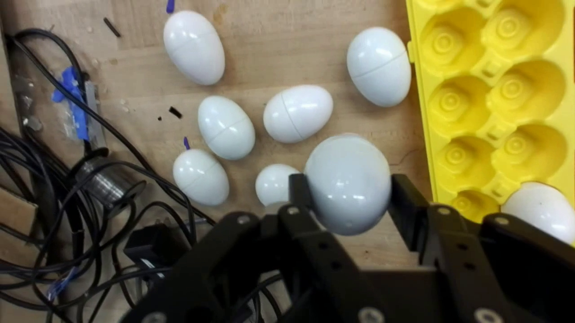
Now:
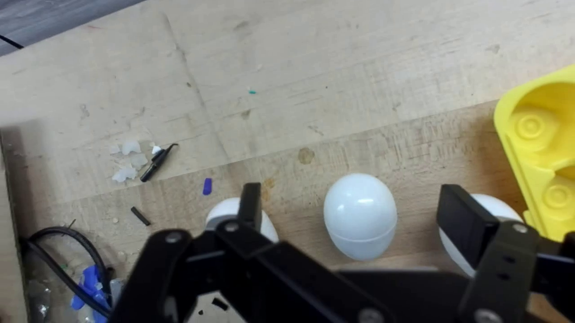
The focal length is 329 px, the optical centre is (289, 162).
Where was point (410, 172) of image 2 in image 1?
[338, 11]
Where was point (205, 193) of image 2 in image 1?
[168, 11]
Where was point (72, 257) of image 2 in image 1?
[52, 61]
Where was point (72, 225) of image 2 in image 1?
[51, 30]
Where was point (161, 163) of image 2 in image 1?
out of view
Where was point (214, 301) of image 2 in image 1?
[172, 109]
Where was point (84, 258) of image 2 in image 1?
[62, 62]
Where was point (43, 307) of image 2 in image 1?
[27, 98]
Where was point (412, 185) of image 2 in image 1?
[338, 22]
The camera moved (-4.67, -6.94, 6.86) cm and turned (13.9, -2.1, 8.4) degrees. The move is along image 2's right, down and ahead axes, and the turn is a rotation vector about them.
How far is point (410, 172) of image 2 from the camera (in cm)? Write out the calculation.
Same point in image 1: (338, 11)
Lens distortion: small
Without the rotation = (338, 11) rotated by (-13.9, 2.1, -8.4) degrees = (331, 93)
Disparity in x = 331 - 410 = -79 px
Pixels from centre = 331 - 289 = 42 px
Depth = (focal length × move right - pixels from centre × move ahead) / disparity = (329 × (-4.67) - 42 × 6.86) / (-79) = (-1536.43 - 288.12) / (-79) = -1824.55 / (-79) = 23.1 cm
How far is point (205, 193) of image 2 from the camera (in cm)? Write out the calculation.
Same point in image 1: (168, 11)
Lens distortion: small
Without the rotation = (168, 11) rotated by (-13.9, 2.1, -8.4) degrees = (176, 117)
Disparity in y = 117 - 193 = -76 px
Pixels from centre = 117 - 162 = -45 px
Depth = (focal length × move down - pixels from centre × move ahead) / disparity = (329 × (-6.94) - (-45) × 6.86) / (-76) = (-2283.26 - (-308.7)) / (-76) = -1974.56 / (-76) = 26.0 cm
